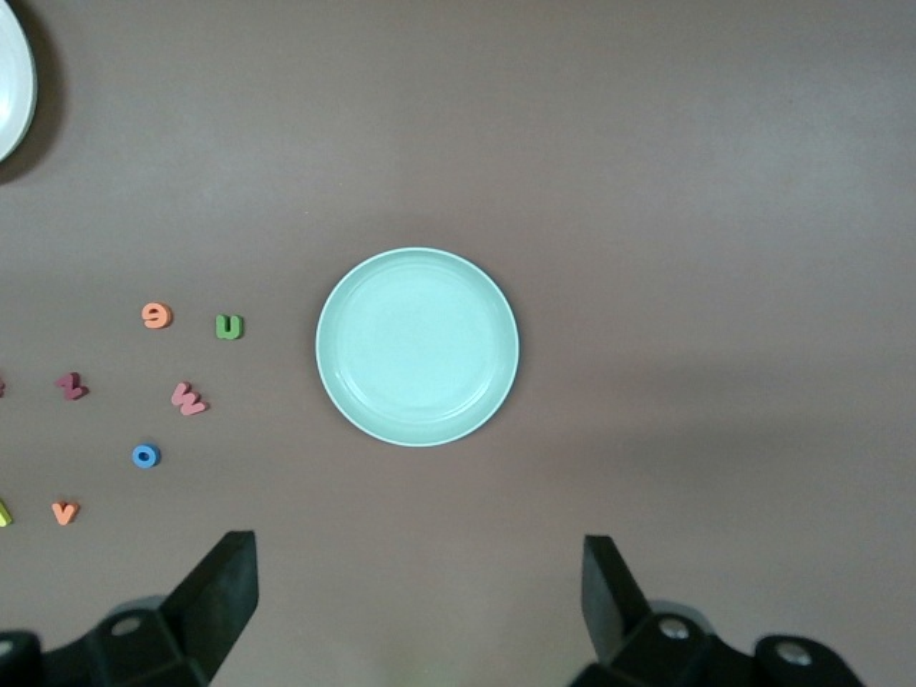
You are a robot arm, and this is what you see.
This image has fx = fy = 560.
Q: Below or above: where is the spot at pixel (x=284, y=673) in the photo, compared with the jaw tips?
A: Below
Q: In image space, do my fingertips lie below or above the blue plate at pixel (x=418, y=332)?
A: Below
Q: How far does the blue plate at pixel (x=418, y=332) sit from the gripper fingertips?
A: Approximately 40.6 cm
